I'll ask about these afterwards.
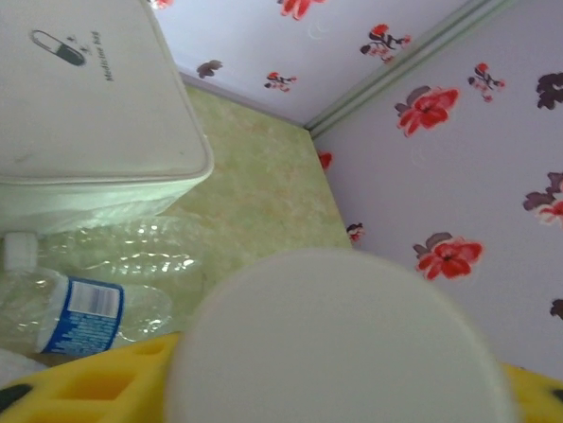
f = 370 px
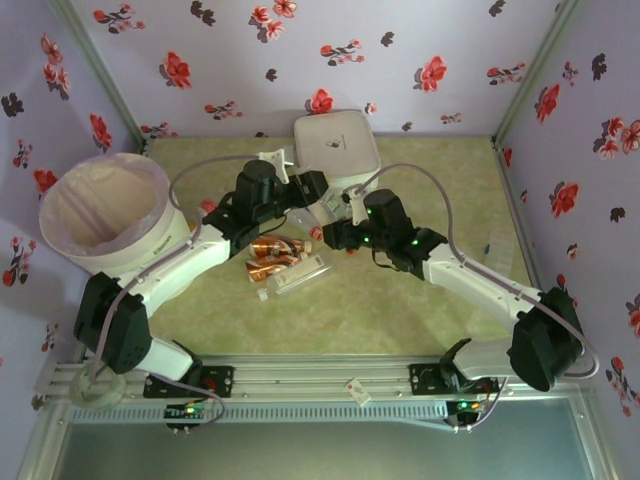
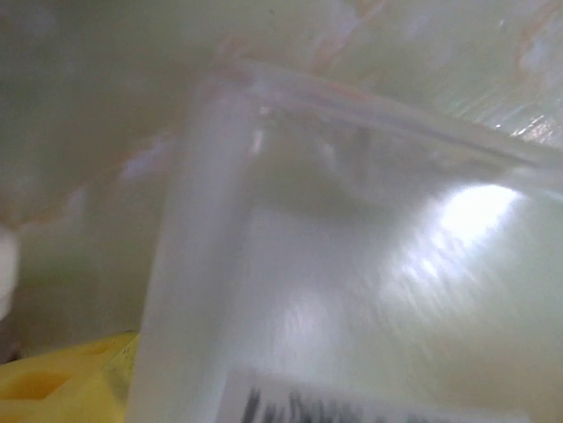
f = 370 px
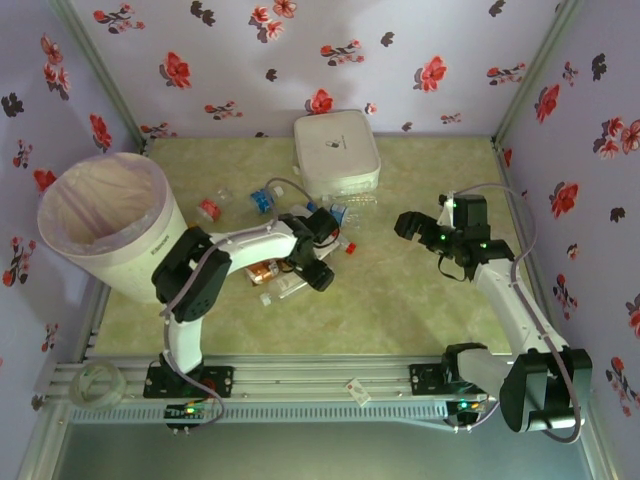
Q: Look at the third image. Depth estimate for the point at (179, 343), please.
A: ~95 mm
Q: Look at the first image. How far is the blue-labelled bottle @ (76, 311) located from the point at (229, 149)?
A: ~350 mm
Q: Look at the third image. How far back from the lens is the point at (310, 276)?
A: ~92 mm
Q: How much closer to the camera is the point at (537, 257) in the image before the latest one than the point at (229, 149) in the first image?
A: 464 mm
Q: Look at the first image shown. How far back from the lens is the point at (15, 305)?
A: ~250 mm
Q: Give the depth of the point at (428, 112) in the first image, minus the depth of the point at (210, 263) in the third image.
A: 598 mm
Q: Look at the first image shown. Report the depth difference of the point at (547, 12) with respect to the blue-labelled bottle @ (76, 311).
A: ~323 mm
